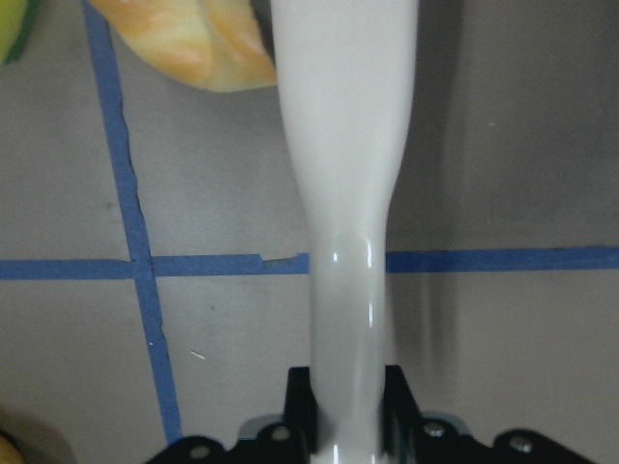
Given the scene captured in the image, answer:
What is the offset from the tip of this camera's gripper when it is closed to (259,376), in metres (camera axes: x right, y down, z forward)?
(-0.038, 0.011, 0.056)

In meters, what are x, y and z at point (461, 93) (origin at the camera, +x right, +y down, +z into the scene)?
(0.055, -0.051, 0.167)

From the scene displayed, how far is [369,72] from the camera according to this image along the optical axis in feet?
0.377

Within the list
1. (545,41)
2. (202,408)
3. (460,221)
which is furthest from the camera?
(202,408)

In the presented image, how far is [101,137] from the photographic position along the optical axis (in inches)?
7.23

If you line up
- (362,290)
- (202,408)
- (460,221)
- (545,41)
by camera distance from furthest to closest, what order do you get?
(202,408)
(460,221)
(545,41)
(362,290)

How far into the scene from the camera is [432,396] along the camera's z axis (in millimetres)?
211

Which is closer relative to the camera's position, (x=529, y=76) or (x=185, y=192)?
(x=529, y=76)

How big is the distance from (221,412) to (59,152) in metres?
0.143

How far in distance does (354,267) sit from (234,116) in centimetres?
8.8

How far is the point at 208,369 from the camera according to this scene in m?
0.216

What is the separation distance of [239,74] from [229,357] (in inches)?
5.10

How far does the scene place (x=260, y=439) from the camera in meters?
0.111

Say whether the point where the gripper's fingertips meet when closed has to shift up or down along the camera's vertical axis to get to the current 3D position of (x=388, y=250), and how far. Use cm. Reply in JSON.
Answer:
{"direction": "up", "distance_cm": 5.1}

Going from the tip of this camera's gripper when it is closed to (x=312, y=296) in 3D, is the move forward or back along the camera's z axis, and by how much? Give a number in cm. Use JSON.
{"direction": "back", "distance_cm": 3.1}

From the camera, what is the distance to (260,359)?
212 millimetres

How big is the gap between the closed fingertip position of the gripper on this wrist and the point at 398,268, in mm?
59

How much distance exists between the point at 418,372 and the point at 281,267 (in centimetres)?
8.1

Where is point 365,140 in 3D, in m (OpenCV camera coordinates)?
(0.013, -0.023, 0.118)

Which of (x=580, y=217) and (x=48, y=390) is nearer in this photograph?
(x=580, y=217)

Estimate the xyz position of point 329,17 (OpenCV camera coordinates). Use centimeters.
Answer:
(0.4, -5.3, 11.3)

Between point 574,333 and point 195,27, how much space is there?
196mm

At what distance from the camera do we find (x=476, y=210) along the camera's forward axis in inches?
7.14

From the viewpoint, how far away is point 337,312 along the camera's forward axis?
0.124 metres

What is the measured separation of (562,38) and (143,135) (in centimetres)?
16.3

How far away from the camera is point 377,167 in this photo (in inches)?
4.73

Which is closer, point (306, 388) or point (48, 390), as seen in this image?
point (306, 388)
